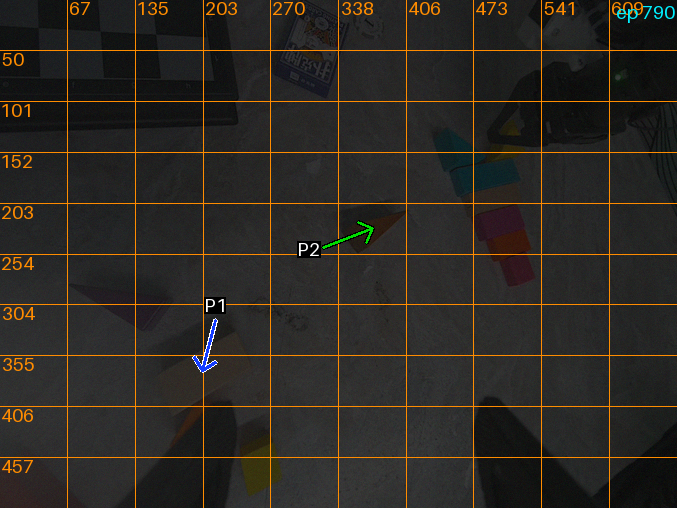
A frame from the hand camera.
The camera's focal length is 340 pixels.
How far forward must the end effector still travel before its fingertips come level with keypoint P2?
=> About 8.5 inches.
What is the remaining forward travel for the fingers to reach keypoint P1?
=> About 4.3 inches.
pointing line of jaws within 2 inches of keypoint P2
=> No.
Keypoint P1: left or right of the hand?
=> Left.
